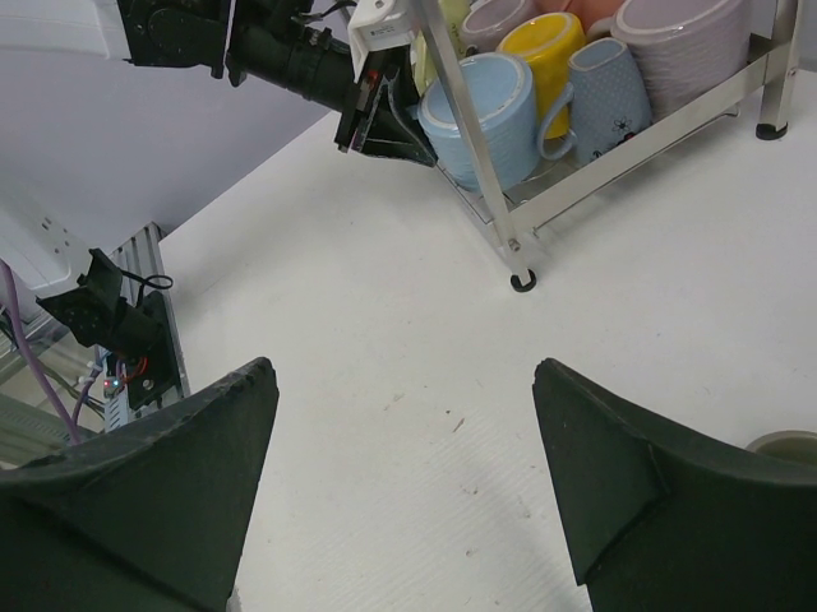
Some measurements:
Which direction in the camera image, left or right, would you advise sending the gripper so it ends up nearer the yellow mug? right
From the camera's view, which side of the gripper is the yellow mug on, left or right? right
